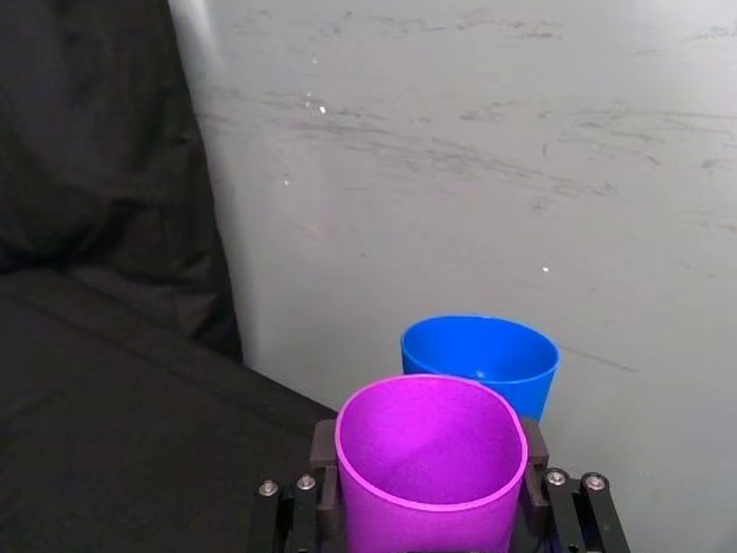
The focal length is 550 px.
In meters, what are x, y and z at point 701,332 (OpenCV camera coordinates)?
(0.314, 0.053, 0.502)

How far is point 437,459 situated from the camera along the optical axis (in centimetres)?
17.0

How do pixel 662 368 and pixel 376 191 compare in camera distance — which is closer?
pixel 662 368

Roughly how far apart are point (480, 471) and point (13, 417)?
453 millimetres

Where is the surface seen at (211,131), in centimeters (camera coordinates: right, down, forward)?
(-25.0, -23.2, 87.4)

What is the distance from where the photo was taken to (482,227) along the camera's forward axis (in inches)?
24.22

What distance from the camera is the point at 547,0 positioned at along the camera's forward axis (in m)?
0.479

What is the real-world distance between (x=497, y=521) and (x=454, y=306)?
0.561 metres

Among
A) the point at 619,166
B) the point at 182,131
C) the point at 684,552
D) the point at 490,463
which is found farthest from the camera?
the point at 182,131

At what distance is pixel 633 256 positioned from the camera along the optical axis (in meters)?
0.516

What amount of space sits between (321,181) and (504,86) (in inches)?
11.94

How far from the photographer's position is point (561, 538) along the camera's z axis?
126 millimetres

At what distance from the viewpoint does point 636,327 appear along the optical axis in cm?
54.1

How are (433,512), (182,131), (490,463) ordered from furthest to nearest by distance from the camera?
(182,131)
(490,463)
(433,512)

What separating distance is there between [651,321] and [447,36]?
0.354 m

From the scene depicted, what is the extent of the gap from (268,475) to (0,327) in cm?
39.2

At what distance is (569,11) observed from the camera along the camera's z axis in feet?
1.545

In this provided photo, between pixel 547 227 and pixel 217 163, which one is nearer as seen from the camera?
pixel 547 227

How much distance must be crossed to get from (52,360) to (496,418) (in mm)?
517

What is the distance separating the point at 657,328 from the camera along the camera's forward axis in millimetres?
528

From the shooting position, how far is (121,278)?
0.761 meters

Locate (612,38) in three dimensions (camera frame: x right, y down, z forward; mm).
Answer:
(211, -205, 457)
